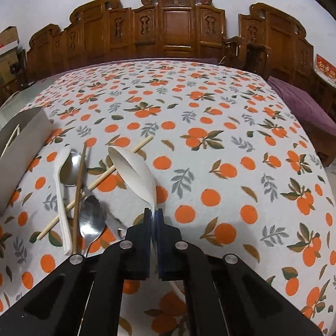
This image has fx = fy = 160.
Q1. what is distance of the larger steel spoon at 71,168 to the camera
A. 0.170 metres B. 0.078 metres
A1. A

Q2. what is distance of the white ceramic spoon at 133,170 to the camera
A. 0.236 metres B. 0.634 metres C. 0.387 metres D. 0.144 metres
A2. D

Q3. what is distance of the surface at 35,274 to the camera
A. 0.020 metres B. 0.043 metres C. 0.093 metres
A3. C

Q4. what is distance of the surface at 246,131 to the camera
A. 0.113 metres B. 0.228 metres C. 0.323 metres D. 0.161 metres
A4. B

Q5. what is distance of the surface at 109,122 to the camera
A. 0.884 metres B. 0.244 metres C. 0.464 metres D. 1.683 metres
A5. B

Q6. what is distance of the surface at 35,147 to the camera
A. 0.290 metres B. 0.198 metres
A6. B

